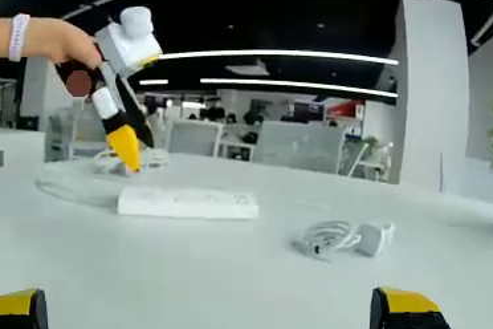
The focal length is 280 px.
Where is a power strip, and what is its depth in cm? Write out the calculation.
Position in the image: (138, 200)
Edge pixels: (118, 200), (257, 206)
Apparent span = sqrt((257 - 118)^2 + (206 - 200)^2) = 139 px
Actual span ≈ 20.2 cm
Depth = focal length * actual span / apparent span = 280 * 20.2 / 139 = 40.7 cm
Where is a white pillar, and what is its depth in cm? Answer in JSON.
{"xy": [430, 51], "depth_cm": 179.0}
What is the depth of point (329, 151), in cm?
121.5
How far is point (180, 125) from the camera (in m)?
2.05
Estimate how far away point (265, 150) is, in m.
1.43
